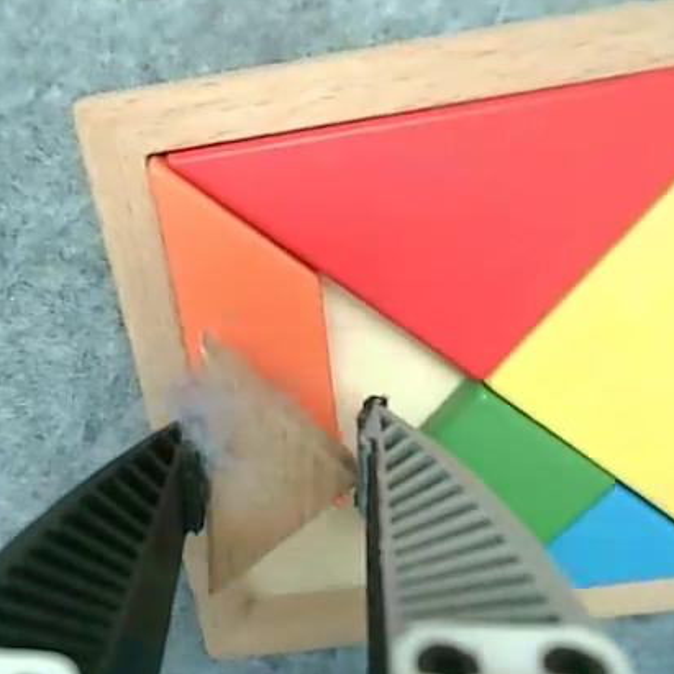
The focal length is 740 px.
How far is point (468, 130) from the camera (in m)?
0.118
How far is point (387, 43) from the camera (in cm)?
12.1
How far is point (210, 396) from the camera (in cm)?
11.8
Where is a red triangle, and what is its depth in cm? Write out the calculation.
Location: (461, 218)
Endpoints: (469, 104), (511, 350)
Size in the image = √((511 − 469)² + (350 − 104)²) = 250 px
Real size ≈ 4.4 cm
Depth = focal length × real size ÷ size in the image = 740 × 4.4 ÷ 250 = 13.0 cm
